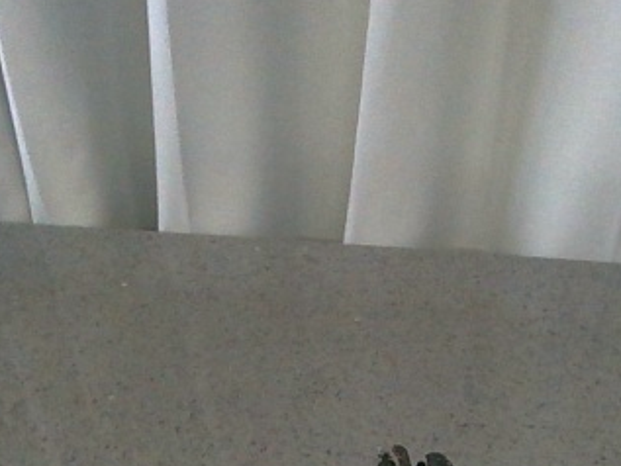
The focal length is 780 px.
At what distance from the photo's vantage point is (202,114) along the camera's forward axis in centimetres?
58.0

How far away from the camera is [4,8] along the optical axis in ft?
1.817

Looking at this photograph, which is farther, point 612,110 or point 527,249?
point 527,249

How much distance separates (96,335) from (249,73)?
21.2cm

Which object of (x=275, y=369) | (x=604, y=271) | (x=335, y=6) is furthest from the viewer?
(x=604, y=271)

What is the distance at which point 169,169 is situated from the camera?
611 mm

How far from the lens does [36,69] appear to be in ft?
1.915

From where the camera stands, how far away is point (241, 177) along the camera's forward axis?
2.024ft

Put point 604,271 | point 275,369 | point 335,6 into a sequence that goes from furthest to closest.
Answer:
point 604,271
point 335,6
point 275,369

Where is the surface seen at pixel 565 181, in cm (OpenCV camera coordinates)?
(18.9, -3.8, 57.8)

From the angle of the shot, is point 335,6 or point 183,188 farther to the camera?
point 183,188

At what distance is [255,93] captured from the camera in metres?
0.577

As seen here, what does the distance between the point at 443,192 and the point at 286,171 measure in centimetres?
12.2

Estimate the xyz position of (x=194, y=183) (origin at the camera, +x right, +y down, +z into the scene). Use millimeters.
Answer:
(-89, -37, 616)

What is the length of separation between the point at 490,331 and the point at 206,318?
199 millimetres

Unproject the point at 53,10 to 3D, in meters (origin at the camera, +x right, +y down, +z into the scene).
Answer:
(-0.177, -0.152, 0.565)

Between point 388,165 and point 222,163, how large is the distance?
12.7 cm

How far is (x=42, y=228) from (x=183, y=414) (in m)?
0.290

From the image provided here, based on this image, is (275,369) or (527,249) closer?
(275,369)

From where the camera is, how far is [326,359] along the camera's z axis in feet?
1.663

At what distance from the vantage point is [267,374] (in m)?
0.493

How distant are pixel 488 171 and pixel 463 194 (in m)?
0.026

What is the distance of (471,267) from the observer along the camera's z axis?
2.010 ft
